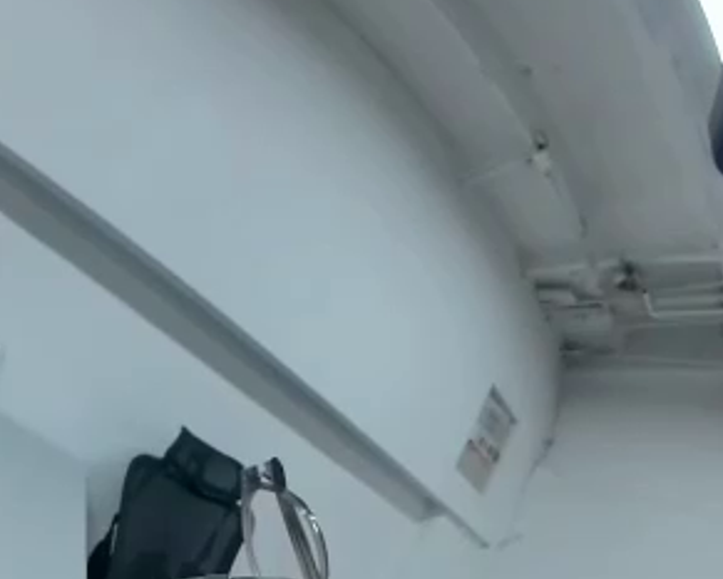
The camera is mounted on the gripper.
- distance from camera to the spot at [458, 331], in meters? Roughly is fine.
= 2.1
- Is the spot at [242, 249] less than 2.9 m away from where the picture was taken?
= Yes
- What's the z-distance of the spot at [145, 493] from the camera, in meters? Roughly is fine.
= 0.8
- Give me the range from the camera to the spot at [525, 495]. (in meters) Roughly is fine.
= 2.5
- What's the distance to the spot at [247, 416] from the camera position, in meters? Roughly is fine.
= 1.4
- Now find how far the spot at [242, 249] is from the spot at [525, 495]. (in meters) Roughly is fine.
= 2.5
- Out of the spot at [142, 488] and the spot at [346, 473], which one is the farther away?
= spot at [346, 473]
